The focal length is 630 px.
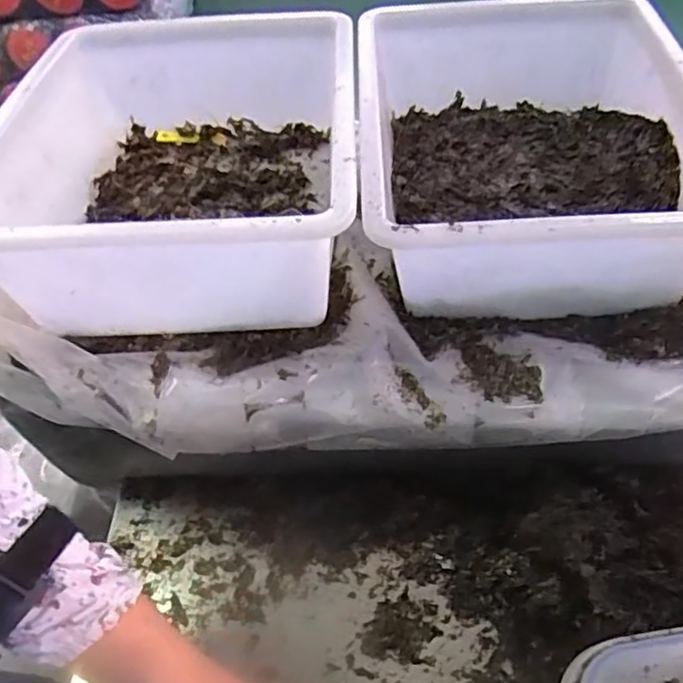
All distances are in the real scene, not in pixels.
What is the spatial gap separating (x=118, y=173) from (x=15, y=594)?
0.484 m

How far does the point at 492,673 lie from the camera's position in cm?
48.8

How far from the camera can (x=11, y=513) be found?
322 mm

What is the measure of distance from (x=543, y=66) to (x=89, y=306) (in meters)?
0.512

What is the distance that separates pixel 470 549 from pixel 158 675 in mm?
316

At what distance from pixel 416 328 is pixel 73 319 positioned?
0.263 meters

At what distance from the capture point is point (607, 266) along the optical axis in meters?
0.454

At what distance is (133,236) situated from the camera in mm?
428

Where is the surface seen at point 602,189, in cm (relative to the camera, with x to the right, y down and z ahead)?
(22.6, -12.9, 55.1)

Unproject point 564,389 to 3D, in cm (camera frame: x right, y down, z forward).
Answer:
(17.4, 3.8, 48.1)

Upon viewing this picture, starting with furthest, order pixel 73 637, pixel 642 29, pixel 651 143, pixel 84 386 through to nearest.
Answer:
pixel 642 29 > pixel 651 143 > pixel 84 386 > pixel 73 637

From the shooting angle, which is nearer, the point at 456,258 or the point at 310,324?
the point at 456,258

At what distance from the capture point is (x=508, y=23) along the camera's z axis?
0.676 metres

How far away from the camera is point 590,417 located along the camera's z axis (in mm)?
484

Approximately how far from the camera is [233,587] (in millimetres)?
561

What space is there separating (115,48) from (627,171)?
521 millimetres

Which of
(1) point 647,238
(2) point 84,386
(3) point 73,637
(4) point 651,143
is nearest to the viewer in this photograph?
(3) point 73,637

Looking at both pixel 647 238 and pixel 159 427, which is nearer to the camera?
pixel 647 238

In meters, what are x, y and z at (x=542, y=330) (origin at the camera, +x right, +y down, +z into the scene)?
(0.166, -0.008, 0.514)

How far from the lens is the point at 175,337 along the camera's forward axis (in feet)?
1.697

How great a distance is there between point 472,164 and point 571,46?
0.194 metres

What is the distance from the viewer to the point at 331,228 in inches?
16.52

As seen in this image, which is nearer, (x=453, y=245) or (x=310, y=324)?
(x=453, y=245)
